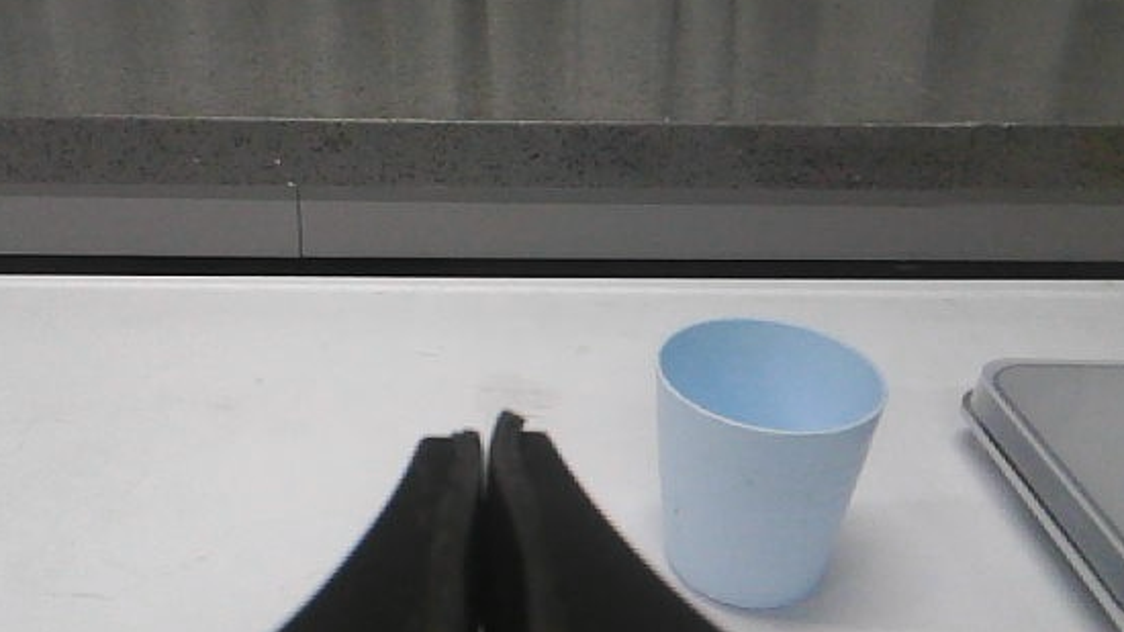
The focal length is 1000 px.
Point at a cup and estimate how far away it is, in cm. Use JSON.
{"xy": [767, 461], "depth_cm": 31.7}
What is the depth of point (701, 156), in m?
0.564
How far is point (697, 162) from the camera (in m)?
0.565
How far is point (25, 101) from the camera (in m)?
0.575
